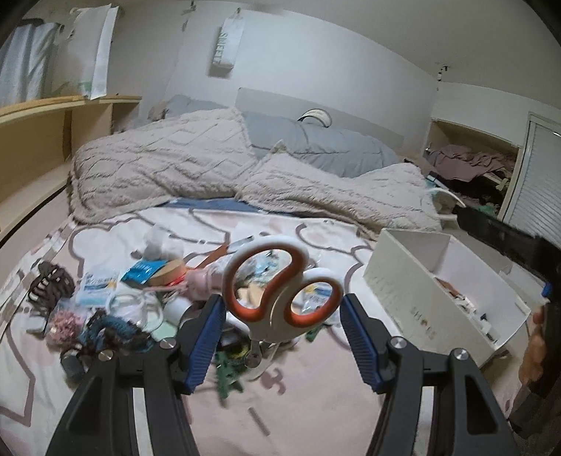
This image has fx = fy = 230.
Is the spot at (x=258, y=209) set back farther from the camera than the spot at (x=195, y=412)?
Answer: yes
What's the length of the vector from the spot at (x=258, y=209) to the spot at (x=302, y=130)? Roughly is fine. Reply in plain English.
Answer: distance from the spot at (x=258, y=209) to the spot at (x=302, y=130) is roughly 21 in
Does the spot at (x=254, y=265) lie beyond 9 in of the camera?
Answer: yes
distance from camera to the spot at (x=120, y=253)? Roughly is fine. Reply in plain English.
Answer: The spot at (x=120, y=253) is at a depth of 13 in.
Compare the depth of the spot at (x=302, y=130) and the spot at (x=186, y=147); which is closer to the camera? Reply in plain English.
Answer: Looking at the spot at (x=302, y=130) and the spot at (x=186, y=147), what sits nearer the lens is the spot at (x=186, y=147).
Straight-line distance, the spot at (x=254, y=265) to the spot at (x=195, y=412)? Roughly is fine. Reply in plain English.
Answer: The vector from the spot at (x=254, y=265) to the spot at (x=195, y=412) has a length of 9 in.
What depth does the camera see the spot at (x=218, y=109) at? Roughly is fine. Reply in plain English.
Answer: Seen from the camera, the spot at (x=218, y=109) lies at a depth of 31 in.
